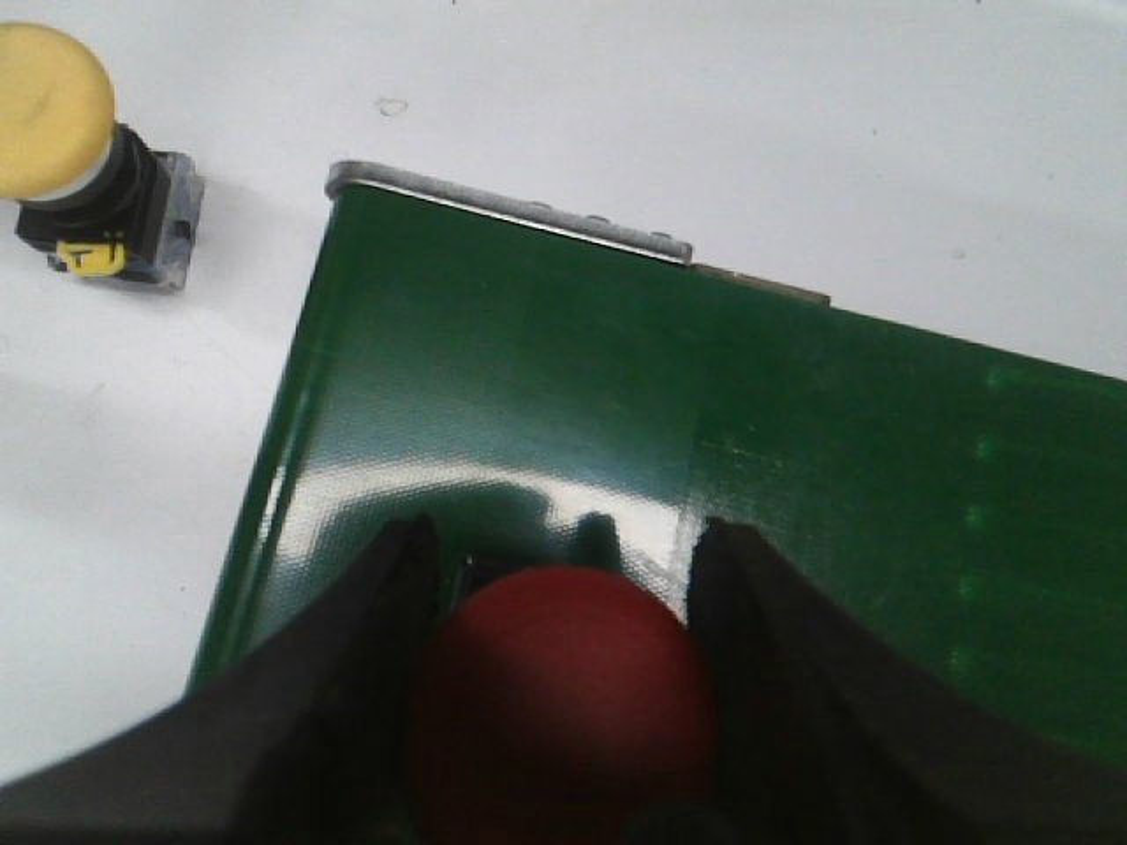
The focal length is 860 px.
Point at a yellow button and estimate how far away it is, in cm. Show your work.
Pixel: (88, 259)
Endpoints: (60, 258), (125, 260)
Size in pixels = sqrt((125 - 60)^2 + (260 - 258)^2) = 65 px
True size: about 1.5 cm
Depth = focal length * true size / size in pixels = 860 * 1.5 / 65 = 19.8 cm
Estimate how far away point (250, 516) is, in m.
0.17
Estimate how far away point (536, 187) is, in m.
0.26
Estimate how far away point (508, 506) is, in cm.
17.5
